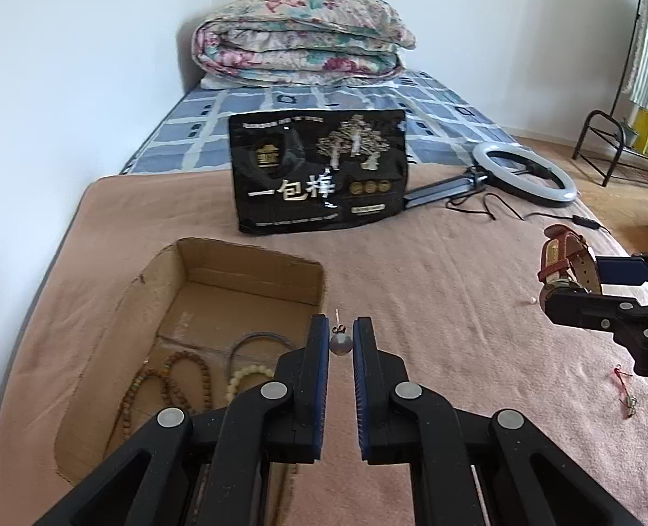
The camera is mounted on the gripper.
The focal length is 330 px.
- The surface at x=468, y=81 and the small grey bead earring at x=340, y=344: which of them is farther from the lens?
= surface at x=468, y=81
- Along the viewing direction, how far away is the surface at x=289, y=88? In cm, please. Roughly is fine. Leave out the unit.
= 98
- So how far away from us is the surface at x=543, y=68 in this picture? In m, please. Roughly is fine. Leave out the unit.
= 1.39
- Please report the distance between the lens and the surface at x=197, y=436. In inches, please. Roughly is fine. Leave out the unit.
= 3
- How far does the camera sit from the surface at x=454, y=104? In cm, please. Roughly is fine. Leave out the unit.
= 102
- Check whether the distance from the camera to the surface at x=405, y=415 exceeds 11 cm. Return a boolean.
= False
